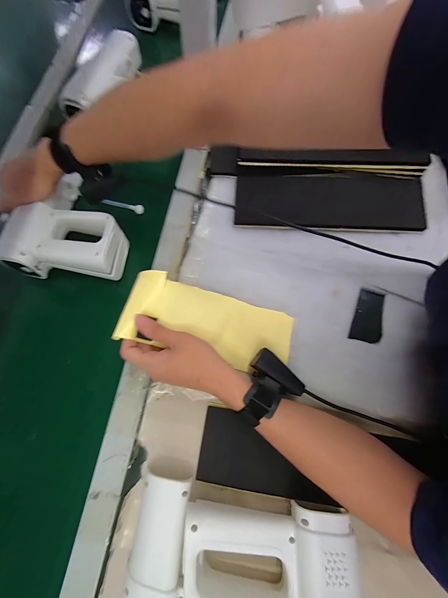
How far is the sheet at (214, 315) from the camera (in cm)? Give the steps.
Opposite edges: (126, 302), (290, 344)
Physical span ≈ 23.5 cm
Apparent span = sqrt((290 - 126)^2 + (344 - 302)^2) = 169 px
Focal length ≈ 240 px
Distance = focal length * physical span / apparent span = 240 * 23.5 / 169 = 33.4 cm
